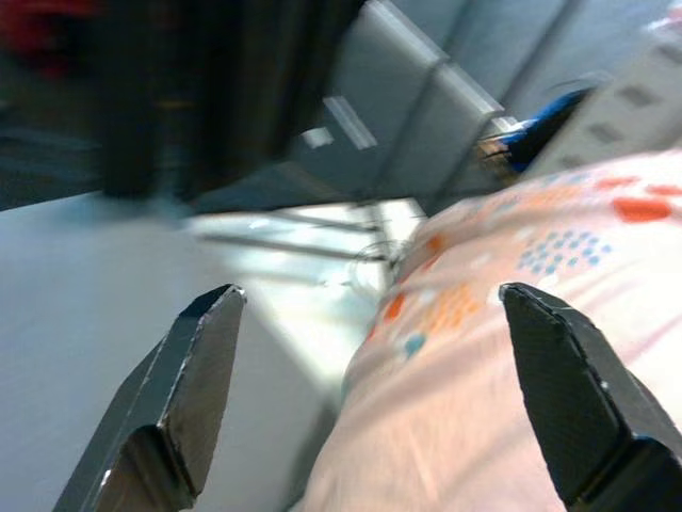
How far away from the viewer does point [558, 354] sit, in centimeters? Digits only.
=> 8.4
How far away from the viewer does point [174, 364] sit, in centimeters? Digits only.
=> 7.5
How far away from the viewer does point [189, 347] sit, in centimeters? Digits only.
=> 7.9
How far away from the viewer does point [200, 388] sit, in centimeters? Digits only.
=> 8.1
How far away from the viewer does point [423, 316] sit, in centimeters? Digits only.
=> 36.5
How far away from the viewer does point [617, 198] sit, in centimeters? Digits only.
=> 37.2
